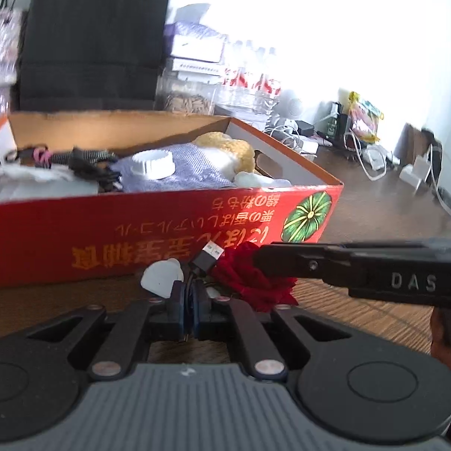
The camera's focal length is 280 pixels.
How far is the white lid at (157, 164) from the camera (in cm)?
26.0
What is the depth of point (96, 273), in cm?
18.3
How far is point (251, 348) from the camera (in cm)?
6.7
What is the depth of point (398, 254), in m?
0.09
